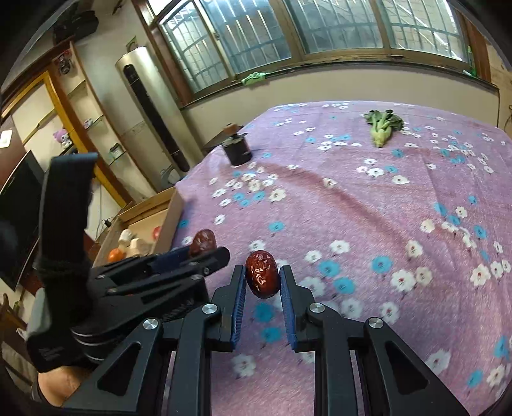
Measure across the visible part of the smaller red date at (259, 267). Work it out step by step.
Physical size: about 3.1 cm
Edge pixels: (256, 250), (267, 298)
Size in pixels = sqrt((267 - 256)^2 + (298 - 250)^2) = 49 px
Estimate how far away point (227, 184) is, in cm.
38.7
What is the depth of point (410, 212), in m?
0.19
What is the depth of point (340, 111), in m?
0.47
